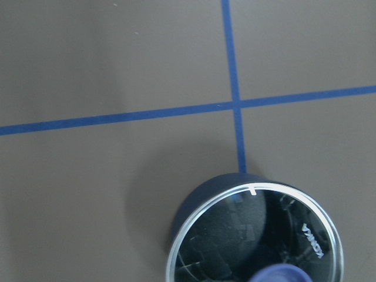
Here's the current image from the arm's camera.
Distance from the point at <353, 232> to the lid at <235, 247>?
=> 7in.
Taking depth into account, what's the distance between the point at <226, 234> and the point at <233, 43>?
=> 9in.
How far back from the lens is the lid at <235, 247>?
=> 13in.
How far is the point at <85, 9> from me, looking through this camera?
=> 12in.
